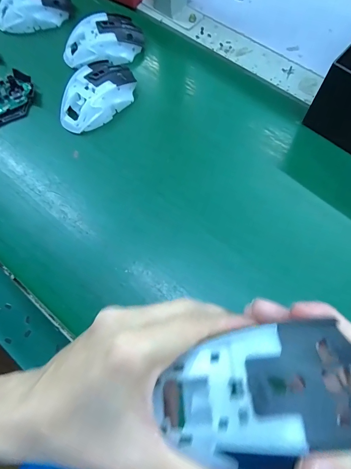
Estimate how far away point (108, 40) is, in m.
0.41
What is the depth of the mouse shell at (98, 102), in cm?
39.4
